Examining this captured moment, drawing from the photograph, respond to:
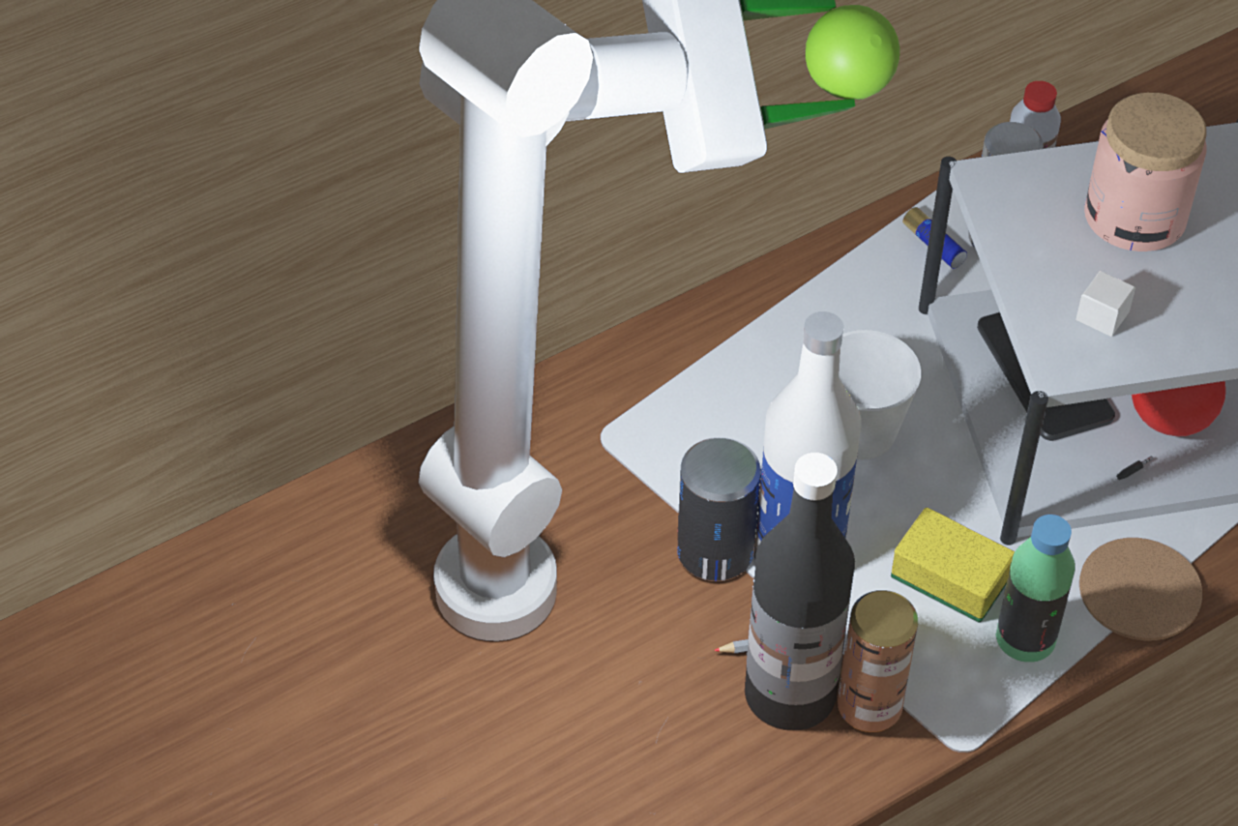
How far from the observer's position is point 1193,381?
197.9 cm

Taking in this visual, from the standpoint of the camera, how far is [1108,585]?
207.2 centimetres

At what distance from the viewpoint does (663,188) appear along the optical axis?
11.182 feet

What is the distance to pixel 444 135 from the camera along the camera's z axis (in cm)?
346.9

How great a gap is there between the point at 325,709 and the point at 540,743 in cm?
17.9

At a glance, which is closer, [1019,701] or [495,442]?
[495,442]

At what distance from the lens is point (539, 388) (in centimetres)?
221.1

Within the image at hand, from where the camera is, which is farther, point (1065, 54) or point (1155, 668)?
point (1065, 54)

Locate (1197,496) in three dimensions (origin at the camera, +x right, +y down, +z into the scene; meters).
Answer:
(0.501, 0.072, 2.118)

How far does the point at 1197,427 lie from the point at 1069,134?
41.5cm

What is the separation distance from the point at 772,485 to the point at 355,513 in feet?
1.253

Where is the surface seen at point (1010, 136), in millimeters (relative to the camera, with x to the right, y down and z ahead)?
(355, -250, 2221)

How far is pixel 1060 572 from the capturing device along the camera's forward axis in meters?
1.940

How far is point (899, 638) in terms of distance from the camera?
1.883m

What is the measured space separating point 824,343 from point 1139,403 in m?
0.410

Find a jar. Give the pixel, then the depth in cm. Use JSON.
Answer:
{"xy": [1146, 172], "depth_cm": 198.0}

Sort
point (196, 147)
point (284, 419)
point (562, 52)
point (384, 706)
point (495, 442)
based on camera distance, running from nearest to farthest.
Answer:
1. point (562, 52)
2. point (495, 442)
3. point (384, 706)
4. point (284, 419)
5. point (196, 147)

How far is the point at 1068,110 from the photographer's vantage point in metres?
2.437
